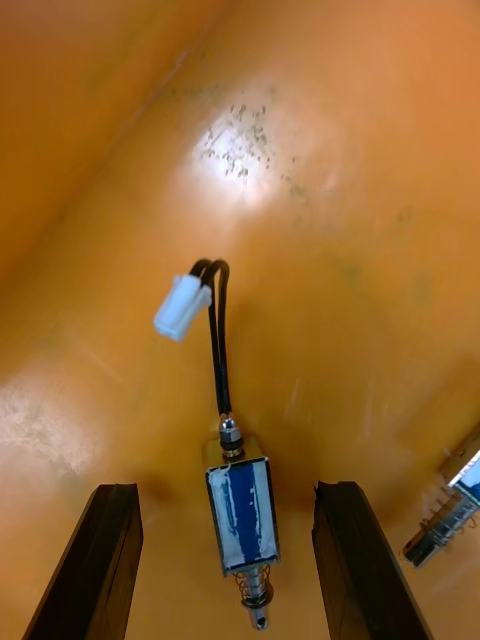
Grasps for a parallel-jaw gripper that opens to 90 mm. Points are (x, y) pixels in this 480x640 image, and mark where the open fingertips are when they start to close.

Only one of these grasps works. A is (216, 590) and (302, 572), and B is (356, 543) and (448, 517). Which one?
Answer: A

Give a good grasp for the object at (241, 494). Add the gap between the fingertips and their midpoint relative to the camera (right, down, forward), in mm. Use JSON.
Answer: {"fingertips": [[182, 527], [324, 499]], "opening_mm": 40, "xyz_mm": [6, 56, 108]}

